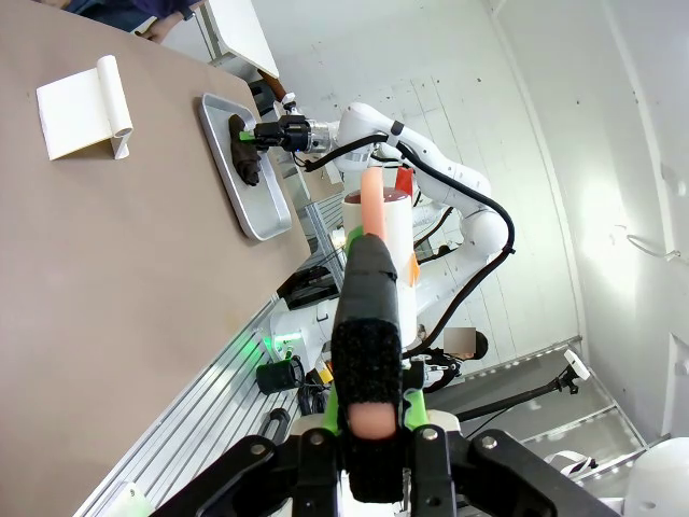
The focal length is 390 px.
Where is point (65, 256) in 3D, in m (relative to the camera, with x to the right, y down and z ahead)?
(-0.308, -0.008, 0.354)

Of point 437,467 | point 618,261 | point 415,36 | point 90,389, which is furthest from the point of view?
point 415,36

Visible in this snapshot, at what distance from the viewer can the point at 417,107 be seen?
11.629 feet

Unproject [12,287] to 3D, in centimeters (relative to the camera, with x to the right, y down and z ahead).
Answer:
(-31.7, 2.2, 27.5)

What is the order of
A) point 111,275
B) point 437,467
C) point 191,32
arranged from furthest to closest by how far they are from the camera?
point 191,32 → point 111,275 → point 437,467

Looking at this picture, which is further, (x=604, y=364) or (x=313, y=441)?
(x=604, y=364)

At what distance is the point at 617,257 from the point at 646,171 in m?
0.979

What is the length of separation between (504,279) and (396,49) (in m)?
2.575

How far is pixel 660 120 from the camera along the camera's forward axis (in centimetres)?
149.7

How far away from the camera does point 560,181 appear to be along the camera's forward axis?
3.337 meters

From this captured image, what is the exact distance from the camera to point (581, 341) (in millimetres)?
3927

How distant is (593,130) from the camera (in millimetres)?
2318

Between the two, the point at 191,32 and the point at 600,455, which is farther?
the point at 600,455

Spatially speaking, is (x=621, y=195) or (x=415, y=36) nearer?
(x=621, y=195)

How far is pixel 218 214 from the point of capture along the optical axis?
0.731m

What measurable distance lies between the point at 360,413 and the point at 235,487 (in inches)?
1.50

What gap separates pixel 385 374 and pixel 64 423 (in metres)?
0.362

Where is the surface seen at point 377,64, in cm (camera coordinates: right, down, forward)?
(31.7, -193.7, 344.2)

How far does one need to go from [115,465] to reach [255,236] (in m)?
0.556

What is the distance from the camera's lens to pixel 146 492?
18.96 inches

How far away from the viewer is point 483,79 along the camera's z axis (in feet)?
11.000

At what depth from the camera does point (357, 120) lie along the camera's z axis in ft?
2.825

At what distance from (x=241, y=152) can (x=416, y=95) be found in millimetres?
3106
